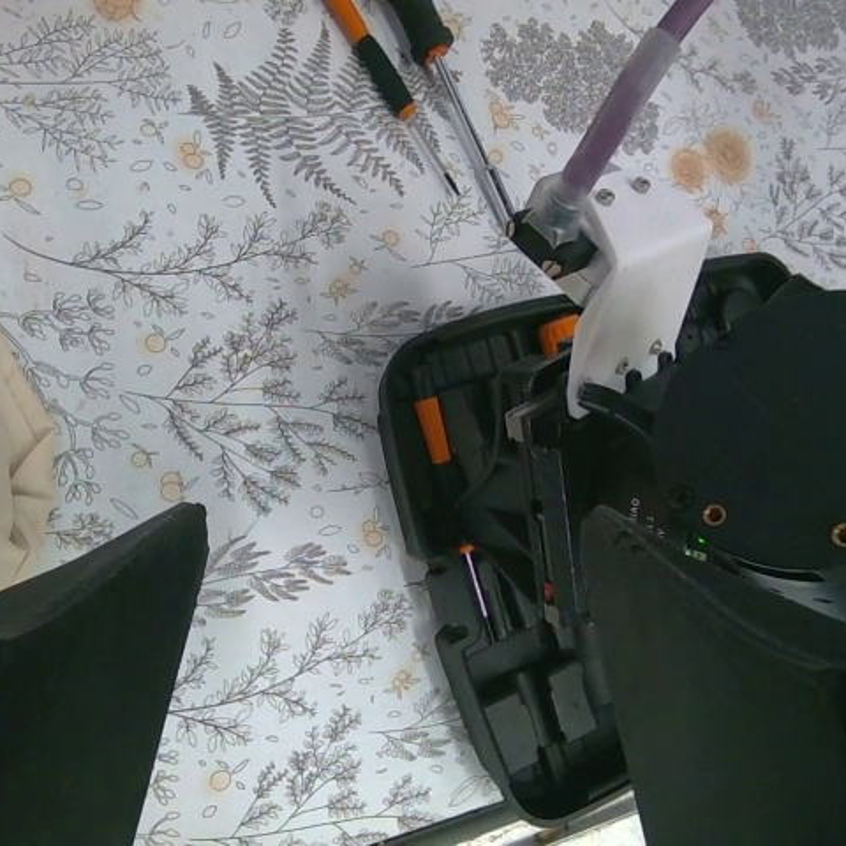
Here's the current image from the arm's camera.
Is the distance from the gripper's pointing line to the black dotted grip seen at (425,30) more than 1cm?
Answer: yes
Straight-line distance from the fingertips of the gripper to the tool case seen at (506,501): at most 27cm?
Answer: yes
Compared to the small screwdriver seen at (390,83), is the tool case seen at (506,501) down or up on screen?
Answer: down
